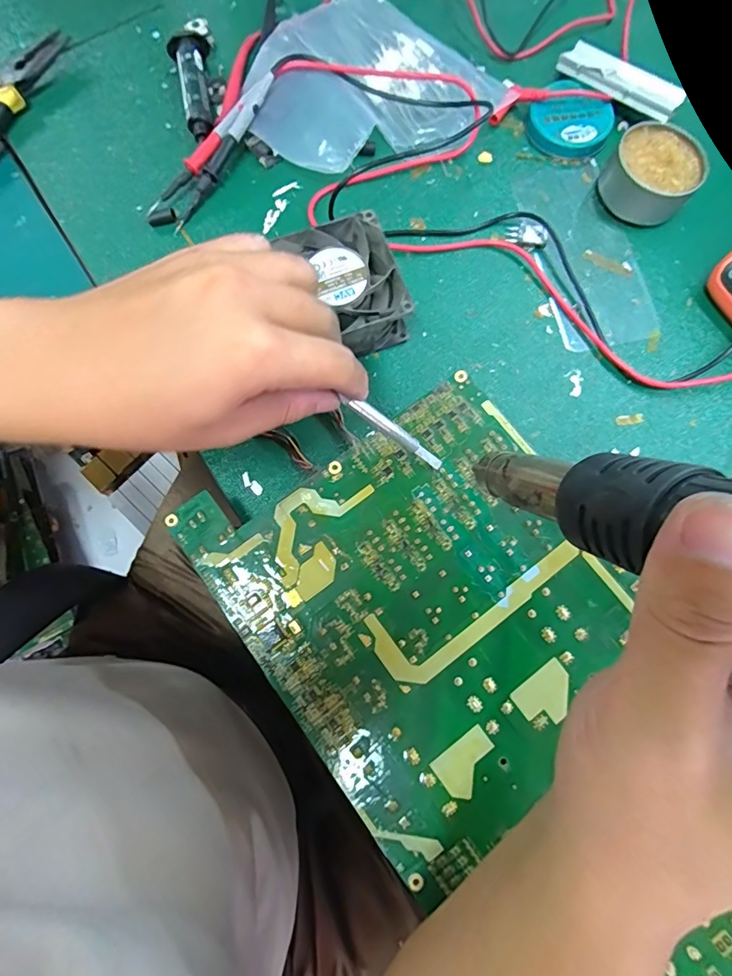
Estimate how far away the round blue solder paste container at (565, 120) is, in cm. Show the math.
Edges: (525, 120), (615, 119)
Real size ≈ 7.0 cm
Size in pixels = √((615 − 525)² + (120 − 119)²) = 90 px
Focal length ≈ 470 px
Depth = focal length × real size / size in pixels = 470 × 7.0 / 90 = 36.6 cm
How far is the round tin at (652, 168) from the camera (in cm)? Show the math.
Edges: (682, 129), (620, 221)
Real size ≈ 8.1 cm
Size in pixels = √((682 − 620)² + (221 − 129)²) = 111 px
Depth = focal length × real size / size in pixels = 470 × 8.1 / 111 = 34.3 cm
